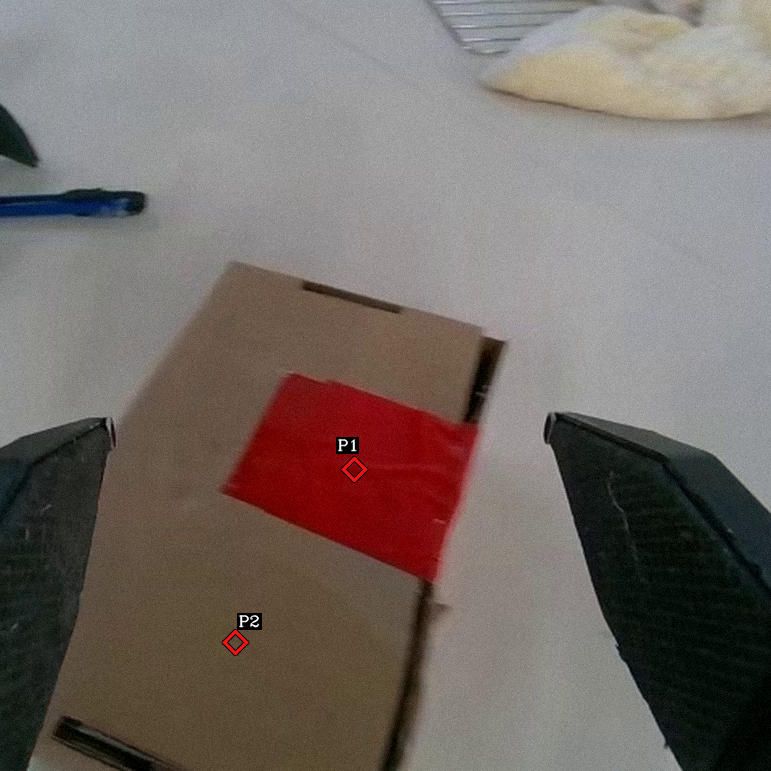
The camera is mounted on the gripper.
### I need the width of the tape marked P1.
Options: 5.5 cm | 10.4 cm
5.5 cm

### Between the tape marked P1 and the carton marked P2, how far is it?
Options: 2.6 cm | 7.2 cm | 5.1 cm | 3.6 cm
5.1 cm

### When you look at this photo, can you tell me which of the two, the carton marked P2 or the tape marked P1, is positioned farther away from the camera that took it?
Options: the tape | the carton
the tape

